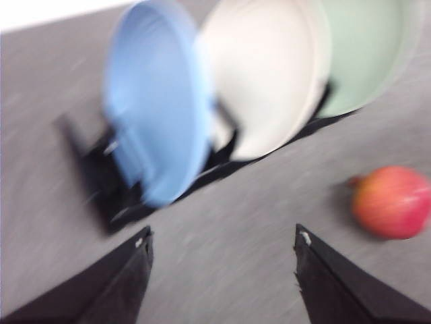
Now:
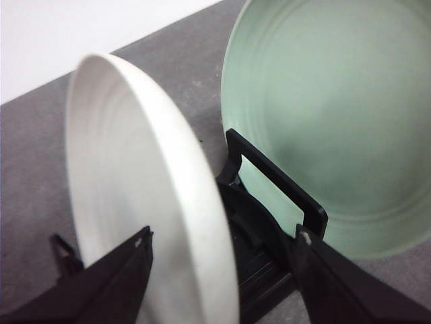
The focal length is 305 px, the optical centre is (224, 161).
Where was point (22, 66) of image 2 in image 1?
out of view
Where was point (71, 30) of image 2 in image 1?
out of view
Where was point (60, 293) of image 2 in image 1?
on the gripper
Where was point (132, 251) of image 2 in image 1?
on the gripper
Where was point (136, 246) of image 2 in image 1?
on the gripper
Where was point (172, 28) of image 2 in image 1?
out of view
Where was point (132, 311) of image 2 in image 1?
on the gripper
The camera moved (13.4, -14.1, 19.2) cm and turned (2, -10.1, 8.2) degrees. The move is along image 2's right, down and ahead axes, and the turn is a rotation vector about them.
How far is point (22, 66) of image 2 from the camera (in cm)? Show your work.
In image 1: out of view, so can't triangulate
Depth by eye ≈ 46.8 cm
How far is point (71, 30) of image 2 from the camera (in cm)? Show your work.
In image 1: out of view, so can't triangulate
Depth by eye ≈ 47.7 cm
